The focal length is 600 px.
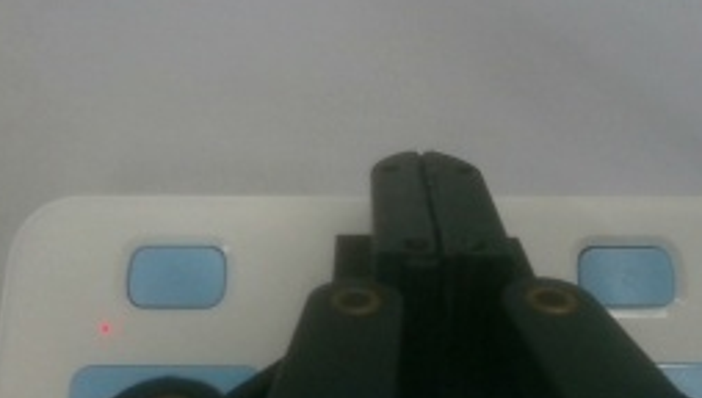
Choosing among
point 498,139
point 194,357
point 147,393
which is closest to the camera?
point 147,393

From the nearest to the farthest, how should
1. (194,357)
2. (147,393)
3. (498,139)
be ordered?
(147,393) → (194,357) → (498,139)

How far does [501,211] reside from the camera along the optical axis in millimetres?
115

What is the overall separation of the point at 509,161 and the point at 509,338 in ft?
0.283

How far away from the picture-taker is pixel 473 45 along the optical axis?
6.08 inches

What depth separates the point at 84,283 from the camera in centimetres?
11.3

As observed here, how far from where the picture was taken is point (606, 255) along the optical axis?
11.3 centimetres

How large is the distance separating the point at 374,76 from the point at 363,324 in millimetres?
97

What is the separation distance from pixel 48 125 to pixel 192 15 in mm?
45

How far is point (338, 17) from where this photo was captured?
0.156 m

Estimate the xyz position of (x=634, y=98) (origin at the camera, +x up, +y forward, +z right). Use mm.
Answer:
(26, 152, 73)

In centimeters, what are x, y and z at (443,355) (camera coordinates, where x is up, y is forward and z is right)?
(-2.0, 8.0, 1.2)

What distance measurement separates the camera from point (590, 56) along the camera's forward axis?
15.4 cm

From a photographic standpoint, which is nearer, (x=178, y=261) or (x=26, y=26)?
(x=178, y=261)

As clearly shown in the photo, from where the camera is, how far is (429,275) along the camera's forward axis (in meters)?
0.077

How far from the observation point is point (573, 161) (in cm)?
14.8

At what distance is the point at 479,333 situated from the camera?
7.9 cm

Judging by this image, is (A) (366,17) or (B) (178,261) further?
(A) (366,17)

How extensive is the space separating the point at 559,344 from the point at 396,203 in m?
0.032

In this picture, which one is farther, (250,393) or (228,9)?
(228,9)

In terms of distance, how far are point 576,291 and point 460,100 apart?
0.087m

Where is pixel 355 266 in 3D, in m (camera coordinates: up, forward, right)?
(-0.009, 0.085, 0.001)
